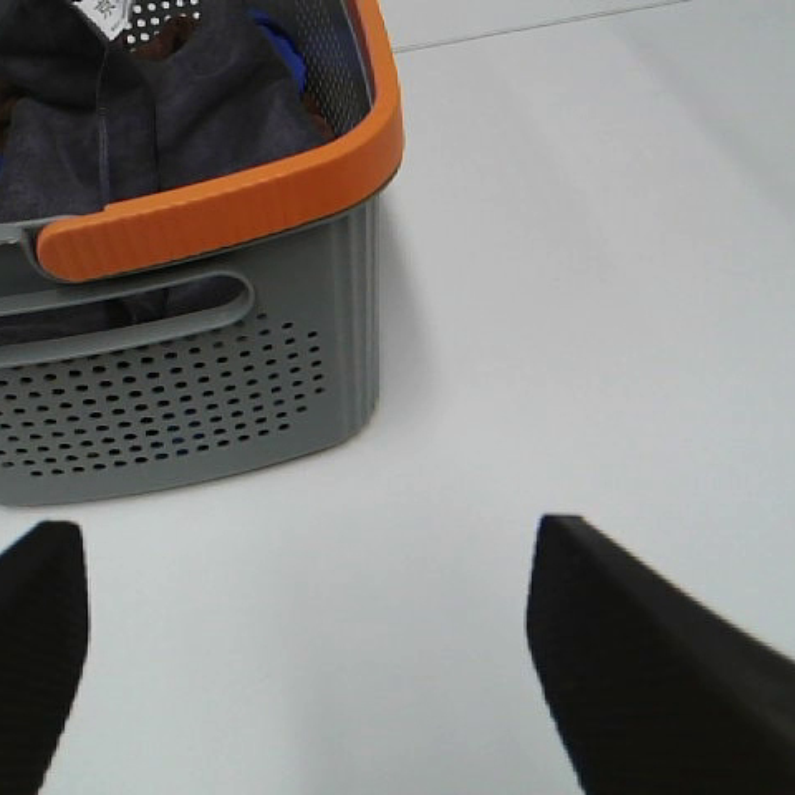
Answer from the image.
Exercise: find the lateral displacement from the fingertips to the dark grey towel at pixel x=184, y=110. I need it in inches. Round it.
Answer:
left 3 inches
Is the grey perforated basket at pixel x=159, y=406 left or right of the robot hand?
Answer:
left
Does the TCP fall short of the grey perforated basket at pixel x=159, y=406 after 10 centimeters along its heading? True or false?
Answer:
true
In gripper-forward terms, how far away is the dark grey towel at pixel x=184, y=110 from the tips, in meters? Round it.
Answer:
0.43 meters
